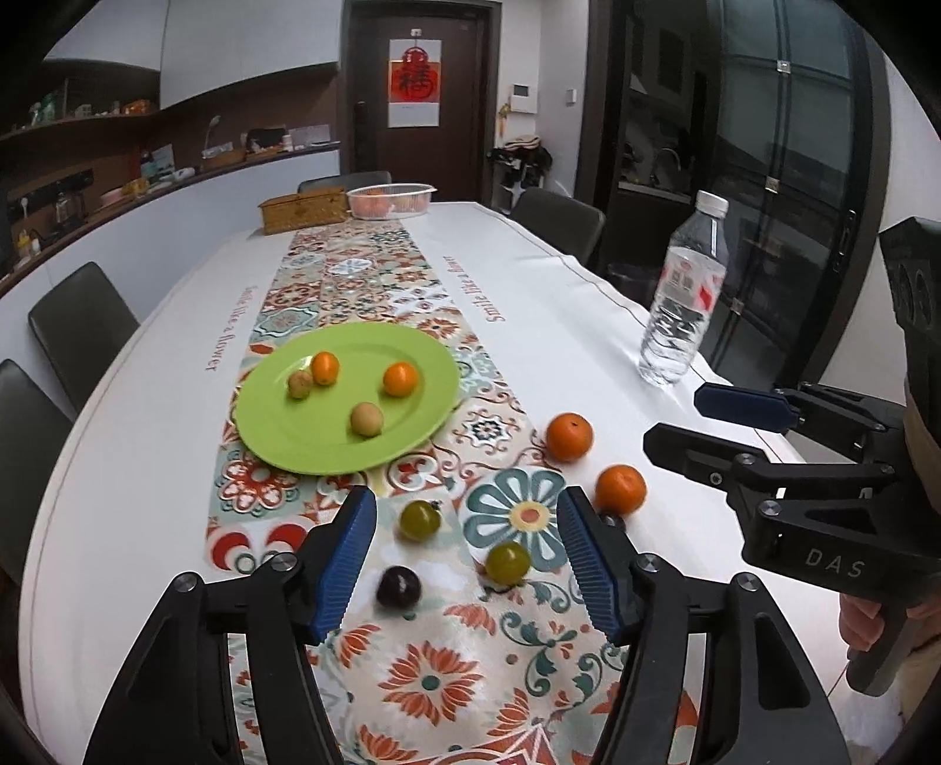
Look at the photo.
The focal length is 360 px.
For someone behind the camera facing the same way, is the green plate at (x=309, y=436) on their left-hand side? -> Yes
If this photo were printed on thin paper and viewed from the front, which side would the woven box at (x=321, y=205) be on, right or left? -> Left
